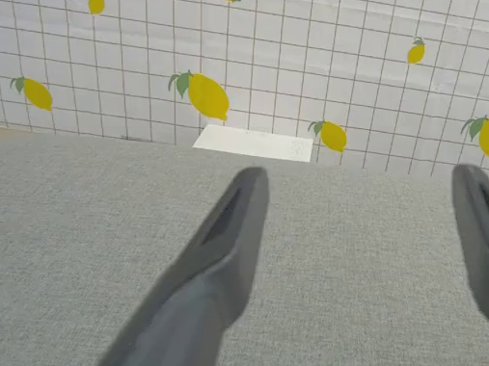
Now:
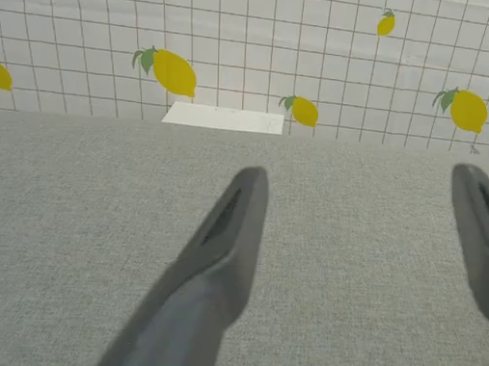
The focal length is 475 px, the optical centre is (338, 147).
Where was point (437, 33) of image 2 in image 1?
[467, 61]
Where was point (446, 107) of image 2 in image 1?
[474, 134]
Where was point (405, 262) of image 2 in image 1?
[445, 300]
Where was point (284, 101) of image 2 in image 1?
[313, 126]
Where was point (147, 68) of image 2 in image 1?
[181, 92]
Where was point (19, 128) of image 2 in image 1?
[68, 153]
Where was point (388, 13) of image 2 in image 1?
[418, 41]
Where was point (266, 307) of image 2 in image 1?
[310, 342]
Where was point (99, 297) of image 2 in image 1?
hidden
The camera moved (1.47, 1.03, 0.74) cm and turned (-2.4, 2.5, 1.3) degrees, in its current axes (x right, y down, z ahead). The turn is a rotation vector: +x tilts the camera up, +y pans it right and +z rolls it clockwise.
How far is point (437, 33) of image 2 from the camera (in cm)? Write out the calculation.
In image 1: (467, 61)
Lens distortion: small
Corrected for the turn = (467, 61) rotated by (2.4, -2.5, -1.3) degrees = (444, 39)
Parallax in x = 444 − 437 = 7 px, too small to triangulate
Depth by eye ≈ 89.3 cm
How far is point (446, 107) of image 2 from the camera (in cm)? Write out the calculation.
In image 1: (474, 134)
Lens distortion: small
Corrected for the turn = (474, 134) rotated by (2.4, -2.5, -1.3) degrees = (452, 111)
Parallax in x = 452 − 446 = 6 px, too small to triangulate
Depth by eye ≈ 96.7 cm
